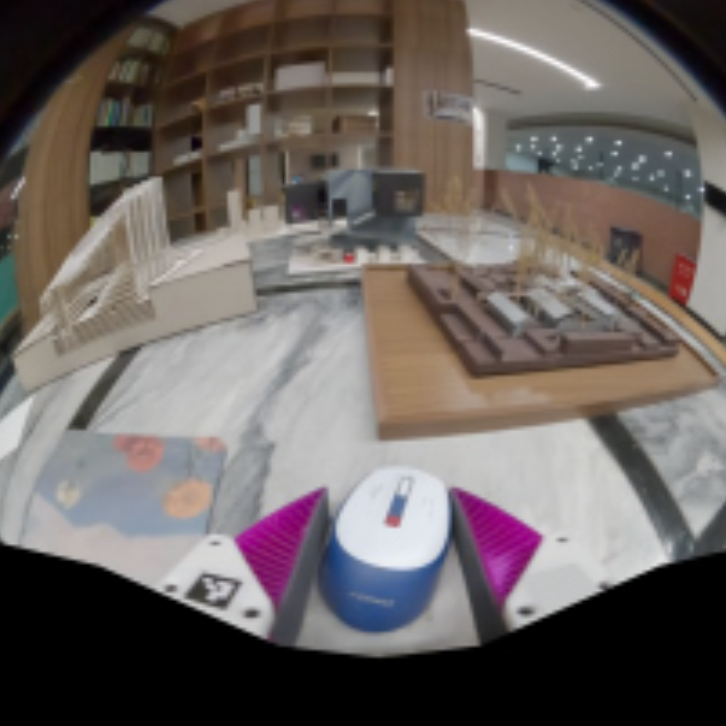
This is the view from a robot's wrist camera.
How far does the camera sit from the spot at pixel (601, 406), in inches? ~9.7 in
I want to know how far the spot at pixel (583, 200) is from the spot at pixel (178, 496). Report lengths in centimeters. ~587.0 cm
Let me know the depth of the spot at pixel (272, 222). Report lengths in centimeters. ~137.1 cm
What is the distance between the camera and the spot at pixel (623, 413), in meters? ~0.250 m
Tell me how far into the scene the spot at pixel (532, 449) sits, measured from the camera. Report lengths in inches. ~9.0 in
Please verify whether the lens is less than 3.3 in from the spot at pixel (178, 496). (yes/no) no
